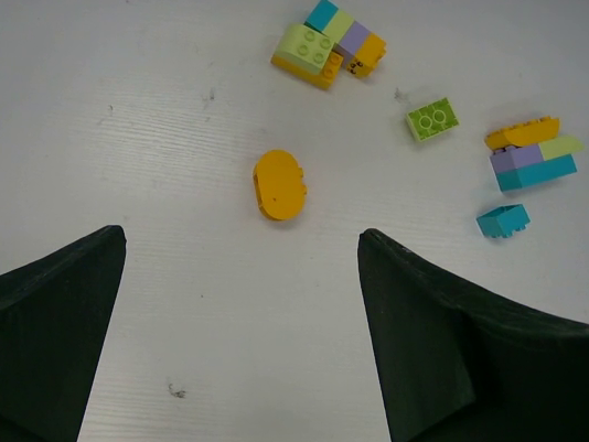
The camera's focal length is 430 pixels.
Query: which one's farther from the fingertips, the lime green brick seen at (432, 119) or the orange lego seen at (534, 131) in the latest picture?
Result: the orange lego
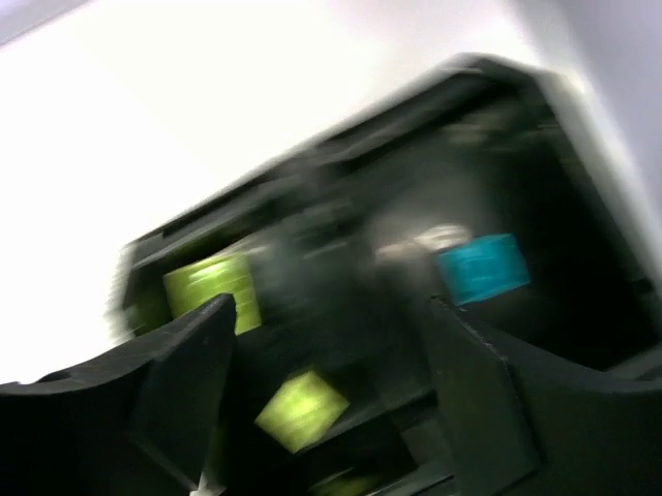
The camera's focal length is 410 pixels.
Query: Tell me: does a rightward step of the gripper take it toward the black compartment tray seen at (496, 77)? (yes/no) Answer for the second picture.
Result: yes
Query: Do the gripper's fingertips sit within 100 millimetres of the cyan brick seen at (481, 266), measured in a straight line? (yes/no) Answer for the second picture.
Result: no
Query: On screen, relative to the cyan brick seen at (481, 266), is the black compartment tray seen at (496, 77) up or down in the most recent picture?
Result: up
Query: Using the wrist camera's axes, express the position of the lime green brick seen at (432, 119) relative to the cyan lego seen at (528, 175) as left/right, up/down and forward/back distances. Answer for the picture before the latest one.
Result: 90 millimetres to the left, 55 millimetres up and 9 millimetres forward
